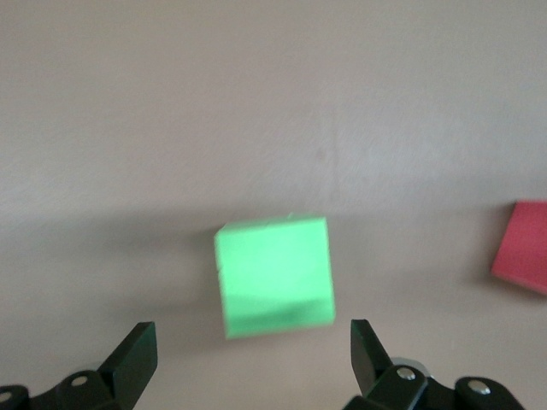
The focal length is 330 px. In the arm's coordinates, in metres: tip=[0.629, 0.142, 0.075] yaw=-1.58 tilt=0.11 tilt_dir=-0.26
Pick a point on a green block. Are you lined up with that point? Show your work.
Green block: pixel (273, 272)
Spot straight below the gripper: (254, 312)
Offset right in the image ~ 0.011 m
Offset up in the image ~ 0.023 m
Image right, in the arm's axes = (cos(yaw), sin(yaw)) = (cos(-1.58), sin(-1.58)) = (-0.009, -1.000)
Image up, in the arm's axes = (-sin(yaw), cos(yaw)) = (1.000, -0.009)
Move = offset right * image right + offset up * image up = 0.011 * (-0.009, -1.000) + 0.023 * (1.000, -0.009) = (0.023, -0.011) m
New position = tip + move = (0.629, 0.142) + (0.023, -0.011) = (0.652, 0.131) m
Distance to move = sqrt(0.023**2 + (-0.011)**2) = 0.025 m
Lined up (within 0.02 m)? 0.025 >= 0.02, so no
